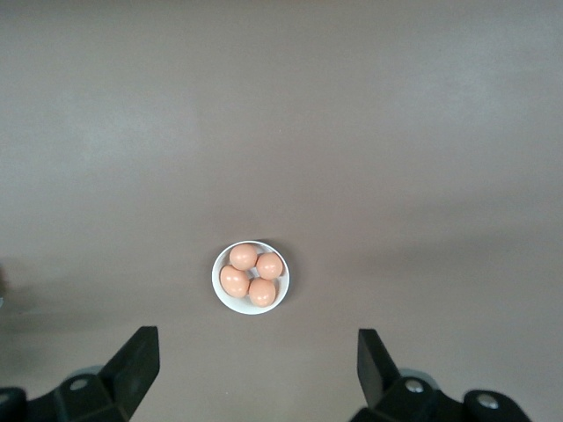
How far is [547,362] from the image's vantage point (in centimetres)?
58.5

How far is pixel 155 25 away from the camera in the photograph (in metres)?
0.502

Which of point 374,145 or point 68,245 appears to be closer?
point 374,145

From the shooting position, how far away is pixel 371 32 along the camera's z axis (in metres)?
0.499

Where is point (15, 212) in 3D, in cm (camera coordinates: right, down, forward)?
(-44.3, 0.0, 55.6)

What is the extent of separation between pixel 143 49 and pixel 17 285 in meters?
0.451

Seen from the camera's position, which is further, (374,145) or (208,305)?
(208,305)

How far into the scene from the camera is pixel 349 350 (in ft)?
1.932

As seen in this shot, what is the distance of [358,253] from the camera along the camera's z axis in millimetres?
559

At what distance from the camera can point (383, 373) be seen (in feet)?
0.374

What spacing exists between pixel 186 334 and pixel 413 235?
0.419 m

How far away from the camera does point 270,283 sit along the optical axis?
1.739 ft

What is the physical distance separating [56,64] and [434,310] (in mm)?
720

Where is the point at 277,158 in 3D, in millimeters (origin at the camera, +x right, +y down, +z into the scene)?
(-10, -84, 534)

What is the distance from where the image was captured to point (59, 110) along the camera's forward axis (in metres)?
0.526

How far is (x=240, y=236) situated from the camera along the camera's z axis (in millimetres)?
557

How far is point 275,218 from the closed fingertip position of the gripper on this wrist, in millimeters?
390

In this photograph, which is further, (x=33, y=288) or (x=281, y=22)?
(x=33, y=288)

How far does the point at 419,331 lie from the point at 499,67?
437mm

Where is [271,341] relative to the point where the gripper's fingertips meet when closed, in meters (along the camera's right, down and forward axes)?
(-0.010, 0.164, 0.425)

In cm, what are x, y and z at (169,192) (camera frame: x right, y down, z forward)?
(-18.4, -3.3, 54.7)

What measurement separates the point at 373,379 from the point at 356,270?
45.2 cm

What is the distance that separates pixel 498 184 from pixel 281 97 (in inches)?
14.46

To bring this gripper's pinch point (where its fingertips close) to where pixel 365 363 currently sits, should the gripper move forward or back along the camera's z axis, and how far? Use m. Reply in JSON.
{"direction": "back", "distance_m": 0.030}

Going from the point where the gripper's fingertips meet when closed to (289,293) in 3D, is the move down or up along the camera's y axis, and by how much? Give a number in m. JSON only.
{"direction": "down", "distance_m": 0.076}
